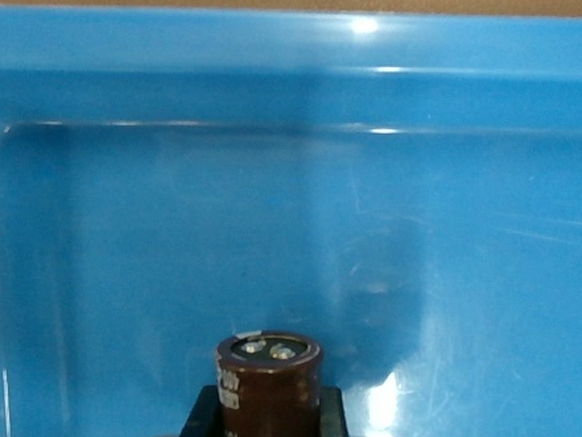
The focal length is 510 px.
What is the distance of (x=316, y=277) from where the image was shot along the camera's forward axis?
0.155 meters

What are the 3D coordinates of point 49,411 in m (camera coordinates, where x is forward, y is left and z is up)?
(0.157, 0.075, -0.060)

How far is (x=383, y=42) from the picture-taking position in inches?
4.70

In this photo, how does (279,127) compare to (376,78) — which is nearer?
(376,78)

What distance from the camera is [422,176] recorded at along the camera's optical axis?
153mm

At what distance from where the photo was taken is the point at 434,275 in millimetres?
155

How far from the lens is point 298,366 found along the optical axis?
0.415 ft

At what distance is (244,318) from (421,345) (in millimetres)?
56

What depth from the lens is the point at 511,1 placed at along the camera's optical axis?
15.0cm

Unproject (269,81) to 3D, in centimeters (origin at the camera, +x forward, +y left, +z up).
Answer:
(12.5, 0.5, 3.3)

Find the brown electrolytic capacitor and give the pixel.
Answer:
[268, 427]

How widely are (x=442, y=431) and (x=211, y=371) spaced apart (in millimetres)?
76

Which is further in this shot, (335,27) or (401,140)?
(401,140)

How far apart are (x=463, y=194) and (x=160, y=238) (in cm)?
9.2

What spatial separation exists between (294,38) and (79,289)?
97 mm

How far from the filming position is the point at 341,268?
15.5cm

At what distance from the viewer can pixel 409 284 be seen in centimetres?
15.6
